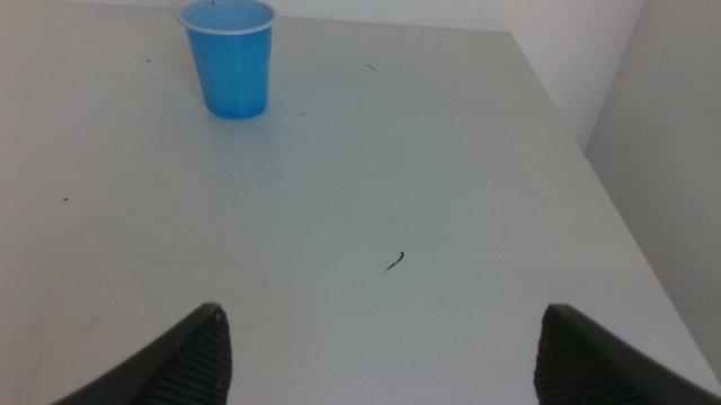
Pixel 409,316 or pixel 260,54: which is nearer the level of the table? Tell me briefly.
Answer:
Pixel 409,316 is lower.
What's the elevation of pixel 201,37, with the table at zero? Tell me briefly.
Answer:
Its height is 0.068 metres.
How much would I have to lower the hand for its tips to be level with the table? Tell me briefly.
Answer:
I'd estimate 0.114 metres.
